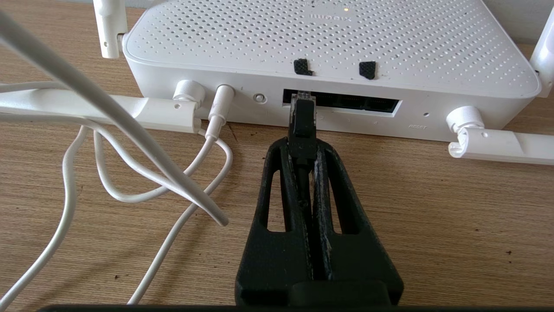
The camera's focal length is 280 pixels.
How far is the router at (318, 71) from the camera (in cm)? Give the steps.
Actual size ≈ 18.8 cm
Endpoints: (131, 71), (535, 71)
Size in the image = 535 − 131 = 404 px
Distance = focal length × actual size / size in the image = 280 × 18.8 / 404 = 13.0 cm
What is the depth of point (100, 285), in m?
0.103
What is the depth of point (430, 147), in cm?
14.3
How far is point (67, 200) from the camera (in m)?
0.115
